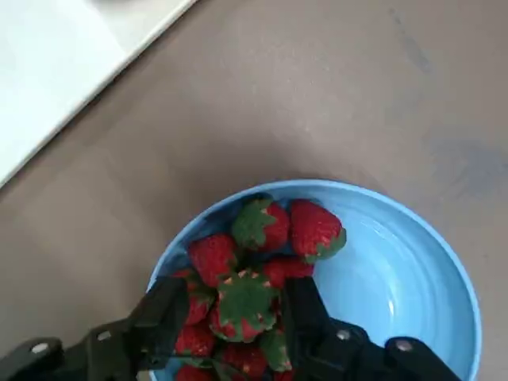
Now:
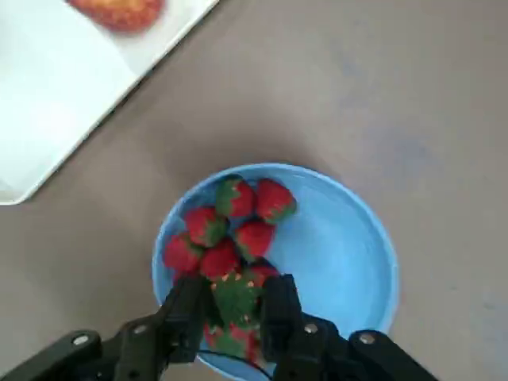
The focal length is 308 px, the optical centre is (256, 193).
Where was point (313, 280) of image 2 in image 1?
hidden
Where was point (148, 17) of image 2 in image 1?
out of view
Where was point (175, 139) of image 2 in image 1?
[180, 143]
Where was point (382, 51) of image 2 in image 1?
[463, 34]
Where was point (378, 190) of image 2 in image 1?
[447, 217]
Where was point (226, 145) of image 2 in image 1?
[249, 153]
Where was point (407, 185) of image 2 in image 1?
[486, 211]
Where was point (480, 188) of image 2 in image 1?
out of view
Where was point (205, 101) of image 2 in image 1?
[223, 93]
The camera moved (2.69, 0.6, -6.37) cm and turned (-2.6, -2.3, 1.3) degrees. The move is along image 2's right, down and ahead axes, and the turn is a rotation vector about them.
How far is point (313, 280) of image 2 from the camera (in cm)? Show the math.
In image 1: hidden, so can't triangulate
Estimated depth ≈ 26.5 cm
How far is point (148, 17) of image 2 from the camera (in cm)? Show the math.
In image 1: out of view, so can't triangulate
Estimated depth ≈ 22.5 cm
